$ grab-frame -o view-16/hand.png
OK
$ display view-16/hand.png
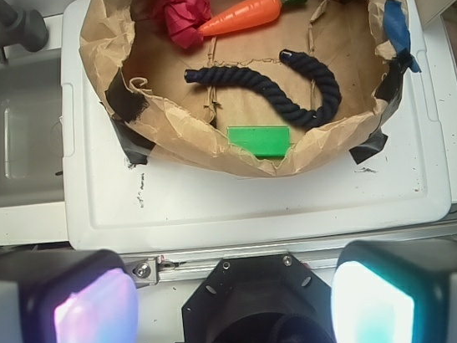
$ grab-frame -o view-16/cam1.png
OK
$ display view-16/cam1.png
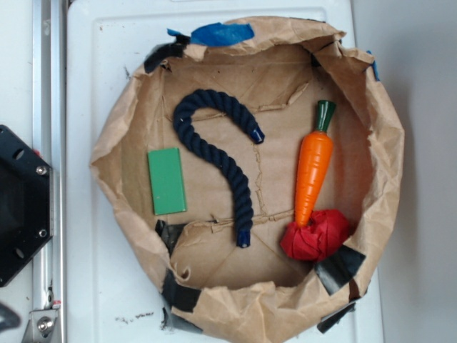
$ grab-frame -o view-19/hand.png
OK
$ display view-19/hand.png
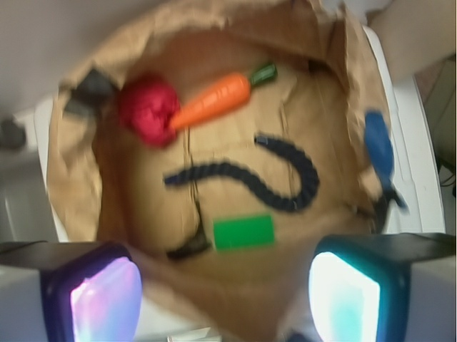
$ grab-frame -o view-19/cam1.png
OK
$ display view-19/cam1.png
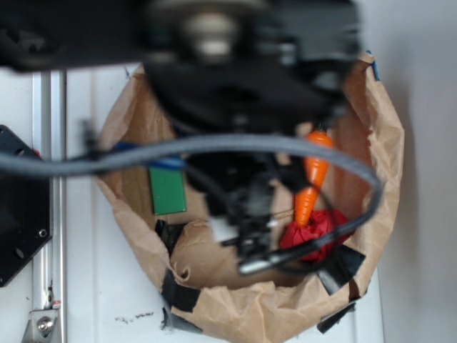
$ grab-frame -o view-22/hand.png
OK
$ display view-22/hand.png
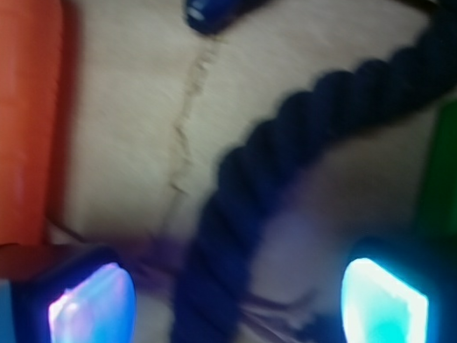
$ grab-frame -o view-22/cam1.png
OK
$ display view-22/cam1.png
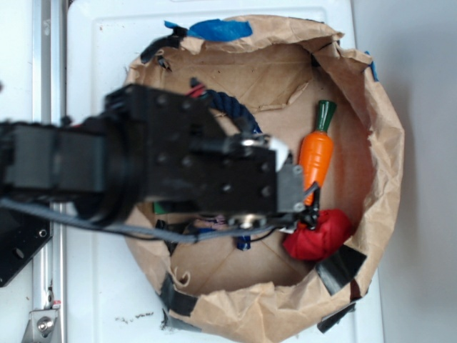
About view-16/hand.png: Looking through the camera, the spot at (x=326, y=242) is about 0.283 meters away.
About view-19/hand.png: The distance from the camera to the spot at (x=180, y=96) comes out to 0.260 meters.
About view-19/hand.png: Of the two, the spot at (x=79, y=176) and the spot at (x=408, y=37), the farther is the spot at (x=408, y=37).
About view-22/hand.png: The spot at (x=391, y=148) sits 0.085 meters from the camera.
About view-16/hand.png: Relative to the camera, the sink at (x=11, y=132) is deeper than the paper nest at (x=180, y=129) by 0.165 meters.
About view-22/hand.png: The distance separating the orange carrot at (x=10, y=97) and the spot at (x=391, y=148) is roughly 0.108 meters.
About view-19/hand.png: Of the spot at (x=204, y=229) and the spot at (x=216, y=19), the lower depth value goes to the spot at (x=216, y=19).
